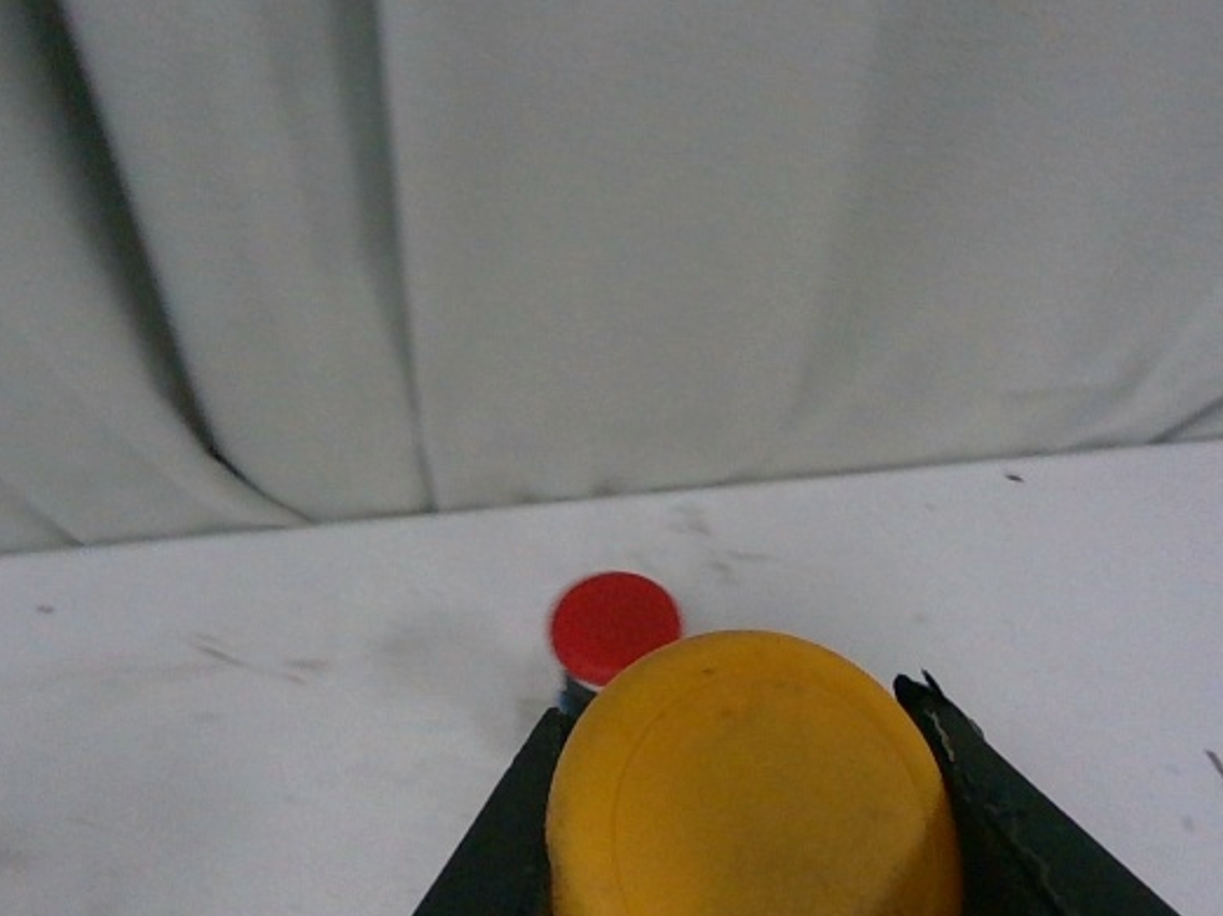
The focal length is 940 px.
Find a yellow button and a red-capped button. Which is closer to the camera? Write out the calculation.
Yellow button: at (753, 846), depth ≈ 7.6 cm
Red-capped button: at (617, 617), depth ≈ 26.2 cm
Compare the depths: 7.6 < 26.2
Closer: yellow button
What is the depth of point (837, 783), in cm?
7.9
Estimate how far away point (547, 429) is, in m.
0.343
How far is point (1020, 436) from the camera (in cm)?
39.5
